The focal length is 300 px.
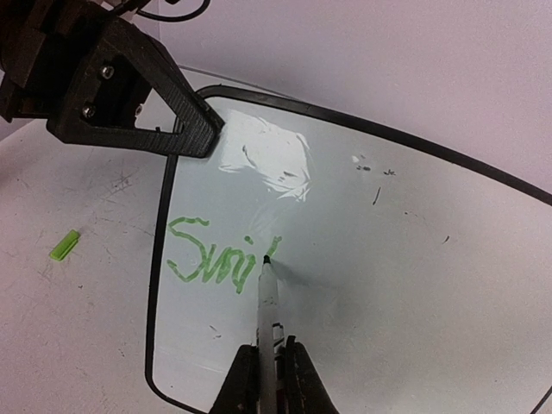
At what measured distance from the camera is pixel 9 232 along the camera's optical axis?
0.922ft

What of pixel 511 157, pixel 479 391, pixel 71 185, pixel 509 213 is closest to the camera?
pixel 509 213

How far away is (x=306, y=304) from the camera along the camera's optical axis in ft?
0.45

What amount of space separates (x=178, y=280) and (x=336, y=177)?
93mm

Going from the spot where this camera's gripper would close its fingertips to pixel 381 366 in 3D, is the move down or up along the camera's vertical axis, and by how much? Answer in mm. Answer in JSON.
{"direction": "down", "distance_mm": 33}

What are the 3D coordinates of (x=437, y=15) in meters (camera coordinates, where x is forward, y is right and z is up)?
(0.380, 0.291, 0.335)

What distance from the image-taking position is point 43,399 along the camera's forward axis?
169 millimetres

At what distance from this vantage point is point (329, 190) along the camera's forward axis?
0.408 feet

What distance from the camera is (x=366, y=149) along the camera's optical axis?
0.386 feet

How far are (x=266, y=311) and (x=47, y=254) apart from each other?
30.0 cm

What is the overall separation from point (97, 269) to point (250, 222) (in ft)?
0.74

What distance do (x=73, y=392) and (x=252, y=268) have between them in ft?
0.69

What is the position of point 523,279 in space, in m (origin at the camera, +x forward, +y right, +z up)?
(0.115, 0.135, -0.037)

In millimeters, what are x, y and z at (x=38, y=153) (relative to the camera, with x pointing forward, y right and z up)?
(393, -391, 95)

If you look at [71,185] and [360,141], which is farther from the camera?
[71,185]

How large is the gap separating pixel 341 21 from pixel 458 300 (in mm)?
538

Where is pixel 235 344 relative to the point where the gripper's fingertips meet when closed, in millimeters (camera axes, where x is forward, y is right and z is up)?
(53, -20, -20)

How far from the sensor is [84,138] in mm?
122

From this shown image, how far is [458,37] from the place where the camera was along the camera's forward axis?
38.5cm

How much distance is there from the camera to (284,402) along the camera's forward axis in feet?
0.23

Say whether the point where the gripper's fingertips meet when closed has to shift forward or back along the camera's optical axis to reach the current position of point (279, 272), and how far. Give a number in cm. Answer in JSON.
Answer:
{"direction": "forward", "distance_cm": 4.1}

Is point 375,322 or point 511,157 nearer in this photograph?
point 375,322

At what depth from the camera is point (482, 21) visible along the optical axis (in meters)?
0.34

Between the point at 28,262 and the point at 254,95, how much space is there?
0.32m

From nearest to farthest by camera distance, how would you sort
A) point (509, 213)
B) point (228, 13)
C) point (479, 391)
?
point (509, 213), point (479, 391), point (228, 13)

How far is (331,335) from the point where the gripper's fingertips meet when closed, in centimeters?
5.3

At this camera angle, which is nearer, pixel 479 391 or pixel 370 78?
pixel 479 391
